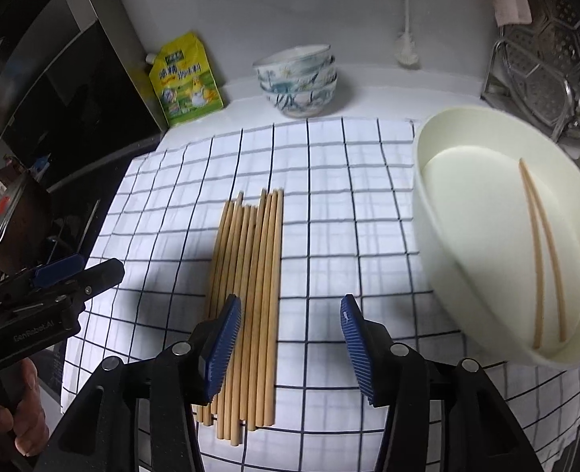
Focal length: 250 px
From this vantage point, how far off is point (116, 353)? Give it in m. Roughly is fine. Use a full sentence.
The distance from the camera to point (116, 353) is 0.21 metres.

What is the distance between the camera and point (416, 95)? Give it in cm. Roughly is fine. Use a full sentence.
The distance between the lens and point (416, 95) is 36 centimetres.

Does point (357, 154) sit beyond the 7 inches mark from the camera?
yes

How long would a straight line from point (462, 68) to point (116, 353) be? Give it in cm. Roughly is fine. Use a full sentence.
From point (462, 68) to point (116, 353) it is 73 centimetres.

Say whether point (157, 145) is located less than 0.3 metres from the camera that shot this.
no

